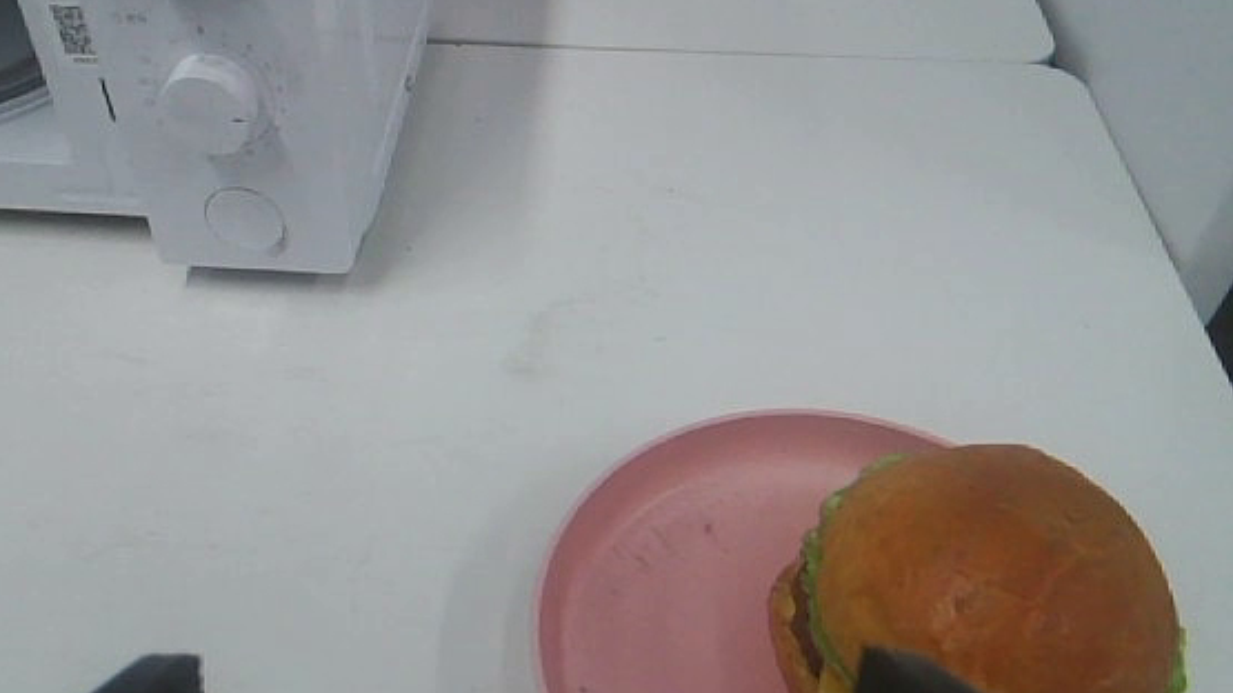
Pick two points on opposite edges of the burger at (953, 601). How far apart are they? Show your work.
Physical size ~ 13.0 cm
Edge pixels: (771, 592), (1175, 613)
Size in pixels = sqrt((1175 - 771)**2 + (613 - 592)**2) = 405 px
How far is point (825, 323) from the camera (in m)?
0.528
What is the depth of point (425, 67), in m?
0.683
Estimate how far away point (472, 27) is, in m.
0.712
